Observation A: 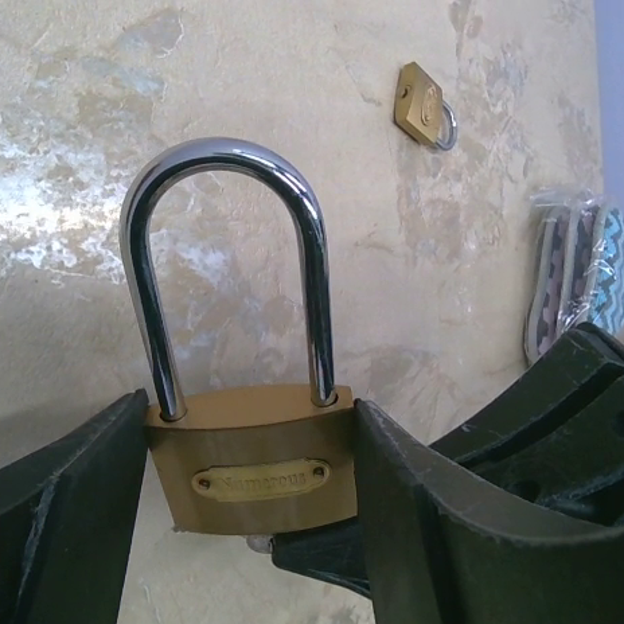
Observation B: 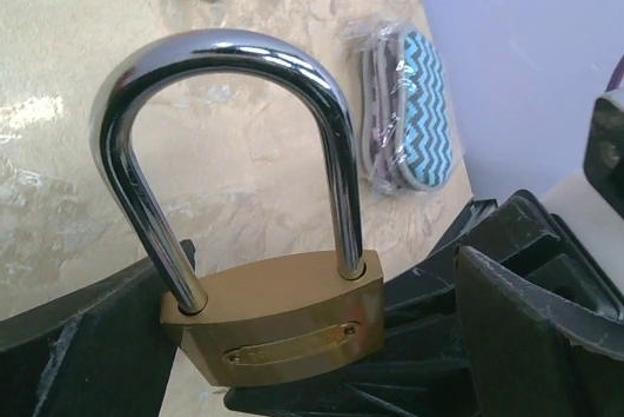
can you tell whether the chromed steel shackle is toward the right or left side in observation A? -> left
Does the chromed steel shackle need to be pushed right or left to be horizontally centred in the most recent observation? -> right
